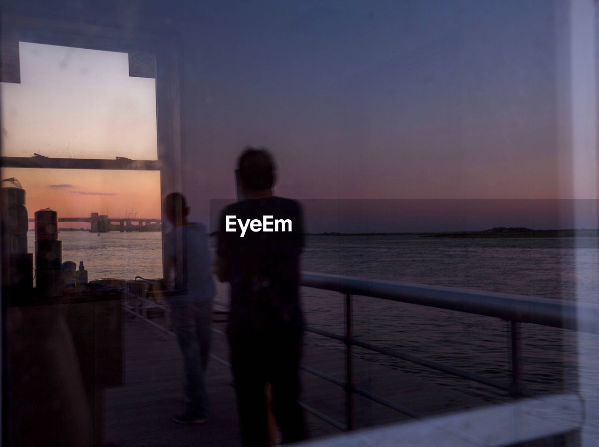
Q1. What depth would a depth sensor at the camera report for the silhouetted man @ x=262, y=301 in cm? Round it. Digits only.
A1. 461

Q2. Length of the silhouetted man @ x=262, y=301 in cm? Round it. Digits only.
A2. 178

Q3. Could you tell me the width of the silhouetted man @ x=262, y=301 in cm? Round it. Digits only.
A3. 41

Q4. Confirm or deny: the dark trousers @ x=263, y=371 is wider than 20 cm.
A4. yes

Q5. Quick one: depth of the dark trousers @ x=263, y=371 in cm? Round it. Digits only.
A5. 469

